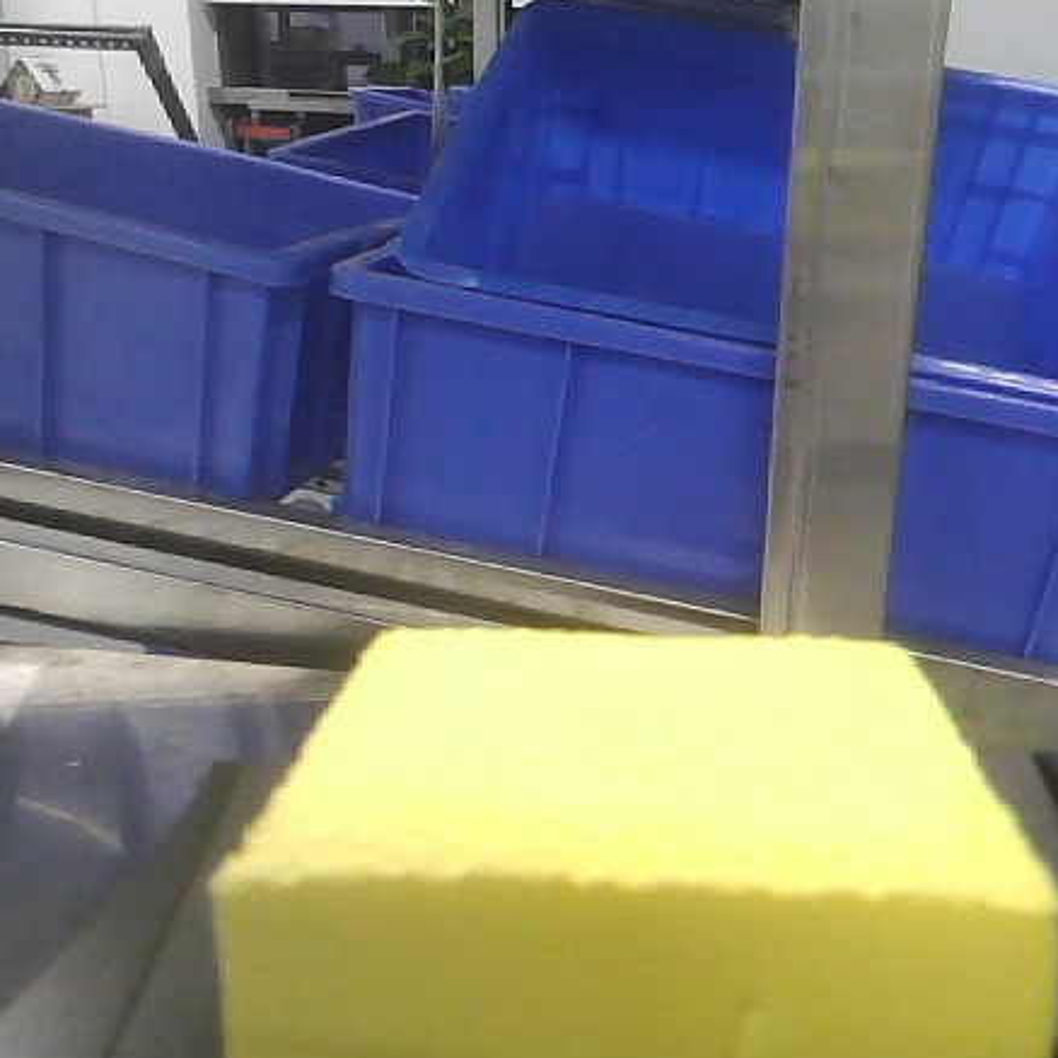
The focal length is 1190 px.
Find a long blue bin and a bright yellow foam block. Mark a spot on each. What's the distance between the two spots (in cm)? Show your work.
Long blue bin: pixel (522, 426), depth ≈ 67.3 cm
Bright yellow foam block: pixel (566, 880), depth ≈ 7.0 cm
Gap across the image ≈ 9.0 cm
Depth gap = 67.3 - 7.0 = 60.3 cm
Total distance = √(gap across the image² + depth gap²) = √(9.0² + 60.3²) = 61.0 cm
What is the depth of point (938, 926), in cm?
7.1
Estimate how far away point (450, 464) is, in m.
0.688
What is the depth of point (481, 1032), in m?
0.073
